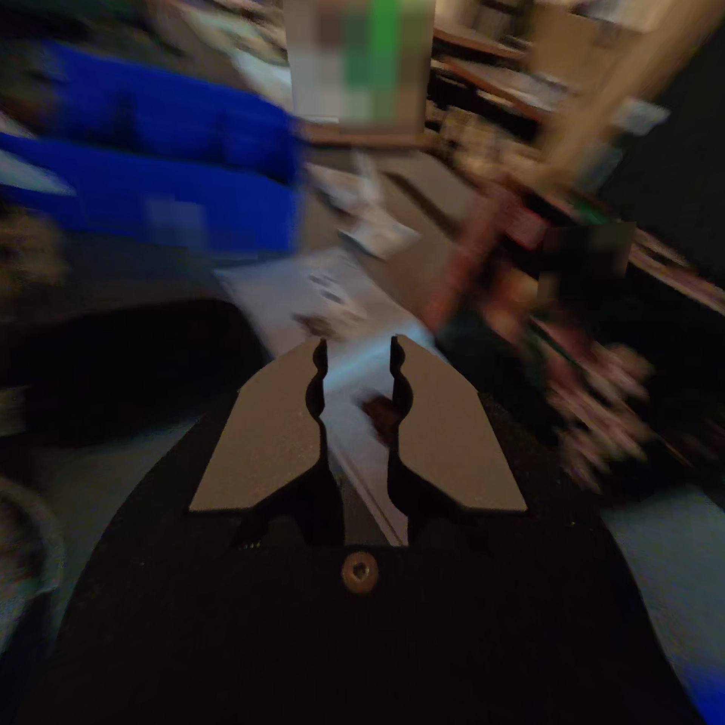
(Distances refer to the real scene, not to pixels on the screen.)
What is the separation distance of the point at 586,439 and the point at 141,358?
38.8cm

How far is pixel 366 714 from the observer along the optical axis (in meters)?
0.037

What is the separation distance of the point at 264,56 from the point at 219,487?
110.0 centimetres

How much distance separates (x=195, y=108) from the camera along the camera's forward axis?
41.9 cm

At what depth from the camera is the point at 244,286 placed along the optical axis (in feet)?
1.196

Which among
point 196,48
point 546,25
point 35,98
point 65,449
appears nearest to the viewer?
point 65,449

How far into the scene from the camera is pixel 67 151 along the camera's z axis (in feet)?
0.919

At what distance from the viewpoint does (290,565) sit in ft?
0.165

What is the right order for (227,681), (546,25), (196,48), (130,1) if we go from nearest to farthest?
(227,681) < (130,1) < (196,48) < (546,25)

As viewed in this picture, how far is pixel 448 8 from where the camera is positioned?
248.6cm

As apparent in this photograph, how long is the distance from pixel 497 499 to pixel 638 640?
26 millimetres

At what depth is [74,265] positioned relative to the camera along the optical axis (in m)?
0.323

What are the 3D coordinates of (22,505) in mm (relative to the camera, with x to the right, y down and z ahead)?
(-228, 96, 204)

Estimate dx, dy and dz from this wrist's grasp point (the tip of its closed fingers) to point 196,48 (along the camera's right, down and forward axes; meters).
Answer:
(-0.378, -0.709, 0.554)

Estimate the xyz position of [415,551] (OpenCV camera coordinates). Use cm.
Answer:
(0.9, 3.2, 5.2)

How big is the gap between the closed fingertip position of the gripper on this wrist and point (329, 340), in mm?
205

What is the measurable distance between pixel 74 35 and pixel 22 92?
27.0 centimetres

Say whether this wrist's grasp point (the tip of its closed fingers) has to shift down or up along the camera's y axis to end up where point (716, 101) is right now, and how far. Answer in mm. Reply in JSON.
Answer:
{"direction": "up", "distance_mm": 192}

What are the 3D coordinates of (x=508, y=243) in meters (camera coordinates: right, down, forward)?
(0.127, -0.103, 0.264)

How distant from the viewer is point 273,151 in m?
0.498

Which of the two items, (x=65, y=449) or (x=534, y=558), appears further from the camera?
(x=65, y=449)

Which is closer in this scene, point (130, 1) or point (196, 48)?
point (130, 1)

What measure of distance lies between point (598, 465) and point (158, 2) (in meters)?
1.438

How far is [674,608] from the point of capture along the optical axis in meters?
0.264

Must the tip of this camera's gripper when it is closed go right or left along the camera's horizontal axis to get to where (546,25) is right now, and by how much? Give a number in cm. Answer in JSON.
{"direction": "right", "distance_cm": 85.8}

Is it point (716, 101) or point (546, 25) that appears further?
point (546, 25)

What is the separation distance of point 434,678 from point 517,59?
3.056m
